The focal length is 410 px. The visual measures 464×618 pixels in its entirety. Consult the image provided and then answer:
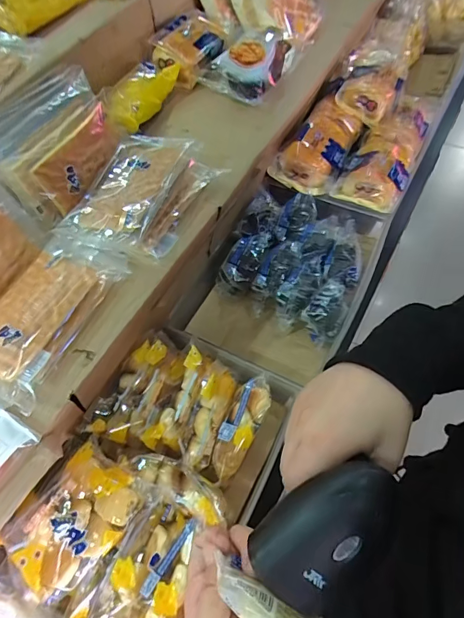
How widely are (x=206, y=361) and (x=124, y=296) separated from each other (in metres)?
0.139

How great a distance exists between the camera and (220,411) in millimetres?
448

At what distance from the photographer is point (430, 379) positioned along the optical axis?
0.270m

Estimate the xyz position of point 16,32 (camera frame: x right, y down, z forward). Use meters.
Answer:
(-0.254, -0.326, 0.479)

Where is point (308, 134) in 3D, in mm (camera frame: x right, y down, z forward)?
(116, -264, 614)

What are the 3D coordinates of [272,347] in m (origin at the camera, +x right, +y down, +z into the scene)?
(0.057, 0.054, 0.570)

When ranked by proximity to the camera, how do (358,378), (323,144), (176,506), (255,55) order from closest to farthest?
1. (358,378)
2. (176,506)
3. (255,55)
4. (323,144)

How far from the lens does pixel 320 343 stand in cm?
56.7

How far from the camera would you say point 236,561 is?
272 millimetres

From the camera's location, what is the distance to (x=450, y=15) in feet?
2.738

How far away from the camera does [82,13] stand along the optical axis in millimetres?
530

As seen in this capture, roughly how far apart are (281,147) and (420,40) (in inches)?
19.17

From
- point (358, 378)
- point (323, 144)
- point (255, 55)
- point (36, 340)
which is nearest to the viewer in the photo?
point (358, 378)

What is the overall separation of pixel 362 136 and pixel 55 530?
0.675 meters

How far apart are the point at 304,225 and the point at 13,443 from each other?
1.508ft

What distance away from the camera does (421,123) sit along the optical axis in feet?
2.177

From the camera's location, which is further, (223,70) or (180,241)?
(223,70)

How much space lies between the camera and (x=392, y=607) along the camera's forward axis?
0.324 metres

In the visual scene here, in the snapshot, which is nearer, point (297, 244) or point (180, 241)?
point (180, 241)

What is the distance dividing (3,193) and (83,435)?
26.2cm

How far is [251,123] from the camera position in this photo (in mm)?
578

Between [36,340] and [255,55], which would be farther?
[255,55]

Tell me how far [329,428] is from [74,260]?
295 mm
